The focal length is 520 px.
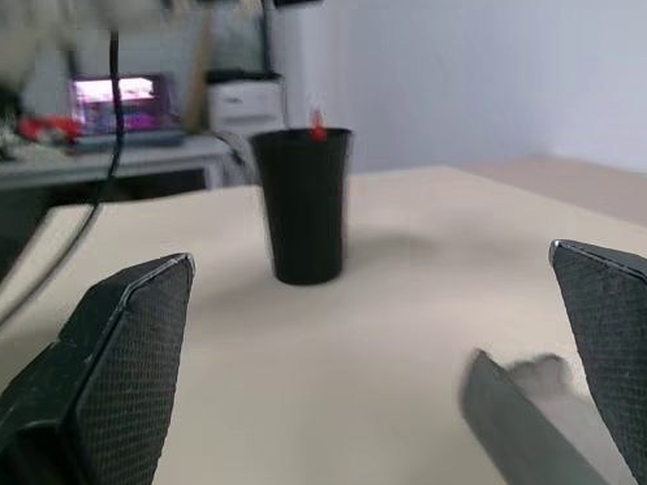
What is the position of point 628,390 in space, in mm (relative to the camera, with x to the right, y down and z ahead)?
(46, 23, 77)

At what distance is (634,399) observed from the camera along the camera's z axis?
7.6cm

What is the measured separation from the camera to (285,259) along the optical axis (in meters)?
0.403

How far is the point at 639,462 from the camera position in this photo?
7.5cm

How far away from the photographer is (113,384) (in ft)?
0.215

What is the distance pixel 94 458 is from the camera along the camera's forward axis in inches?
2.38

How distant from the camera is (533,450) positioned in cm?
19.6

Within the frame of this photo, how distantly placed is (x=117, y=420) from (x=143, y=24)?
244 mm

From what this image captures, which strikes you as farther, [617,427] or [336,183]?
[336,183]

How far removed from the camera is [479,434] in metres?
0.233

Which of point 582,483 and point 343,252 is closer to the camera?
point 582,483

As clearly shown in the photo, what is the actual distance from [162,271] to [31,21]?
0.225m

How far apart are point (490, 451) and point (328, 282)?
0.207 metres

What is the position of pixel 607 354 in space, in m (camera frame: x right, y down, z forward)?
(0.046, 0.018, 0.083)

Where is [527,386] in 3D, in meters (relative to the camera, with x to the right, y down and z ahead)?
(0.098, 0.069, 0.245)

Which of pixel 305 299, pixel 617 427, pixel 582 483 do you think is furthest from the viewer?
pixel 305 299

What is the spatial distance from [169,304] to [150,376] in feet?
0.046

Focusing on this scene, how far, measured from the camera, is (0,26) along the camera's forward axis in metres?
0.241

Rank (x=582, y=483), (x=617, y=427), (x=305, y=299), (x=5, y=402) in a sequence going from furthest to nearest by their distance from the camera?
(x=305, y=299) > (x=582, y=483) > (x=617, y=427) > (x=5, y=402)

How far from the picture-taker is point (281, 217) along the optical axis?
38.8 cm

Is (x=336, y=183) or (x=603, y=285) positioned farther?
(x=336, y=183)
